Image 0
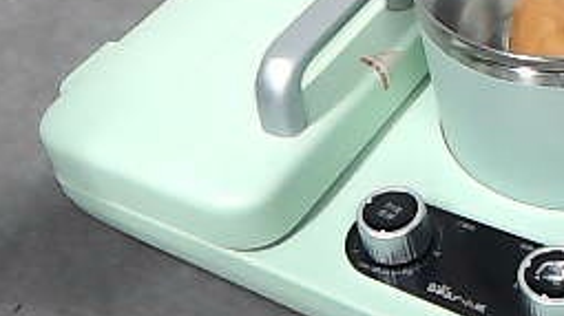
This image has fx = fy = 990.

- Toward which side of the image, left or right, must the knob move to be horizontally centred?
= left
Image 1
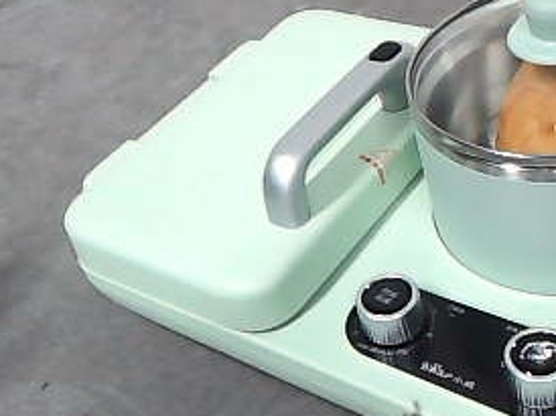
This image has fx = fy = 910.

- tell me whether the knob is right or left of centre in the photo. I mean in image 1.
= right
